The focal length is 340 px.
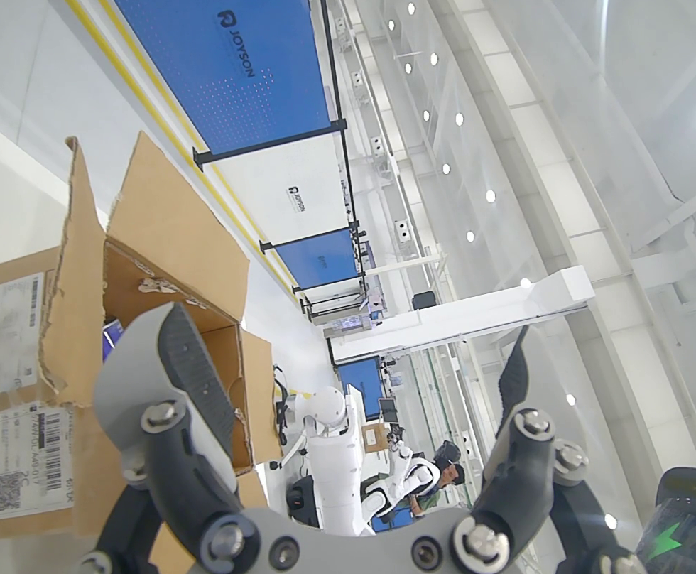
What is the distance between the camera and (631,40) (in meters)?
4.695

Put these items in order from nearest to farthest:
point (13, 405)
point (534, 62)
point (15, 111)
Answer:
point (13, 405) → point (15, 111) → point (534, 62)

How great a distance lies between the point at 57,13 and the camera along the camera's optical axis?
1412 millimetres

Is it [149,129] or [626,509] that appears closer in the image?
[149,129]

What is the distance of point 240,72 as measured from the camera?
208.4cm

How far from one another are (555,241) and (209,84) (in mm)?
6200

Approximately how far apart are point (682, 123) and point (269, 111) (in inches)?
224.54

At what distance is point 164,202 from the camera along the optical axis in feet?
1.257

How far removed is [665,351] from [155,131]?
7.596 meters

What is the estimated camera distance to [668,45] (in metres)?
4.223

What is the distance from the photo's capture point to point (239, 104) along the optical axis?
2.266 metres

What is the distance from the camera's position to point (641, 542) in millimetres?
395

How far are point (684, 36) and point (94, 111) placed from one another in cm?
650.8

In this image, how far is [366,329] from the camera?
6256 mm

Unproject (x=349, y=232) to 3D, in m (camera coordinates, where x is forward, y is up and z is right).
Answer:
(3.786, 0.593, 0.020)

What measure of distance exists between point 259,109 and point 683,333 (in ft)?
23.718

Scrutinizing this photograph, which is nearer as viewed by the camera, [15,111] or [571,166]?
[15,111]

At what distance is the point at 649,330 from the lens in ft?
18.140

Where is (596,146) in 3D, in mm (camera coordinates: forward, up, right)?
(5815, 2472, 4347)

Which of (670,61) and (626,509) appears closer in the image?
(670,61)

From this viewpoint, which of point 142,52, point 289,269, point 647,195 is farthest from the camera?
point 647,195

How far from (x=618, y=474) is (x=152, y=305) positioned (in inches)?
319.45

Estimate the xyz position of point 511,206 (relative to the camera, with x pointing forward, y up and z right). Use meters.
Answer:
(6.634, 1.577, 3.199)
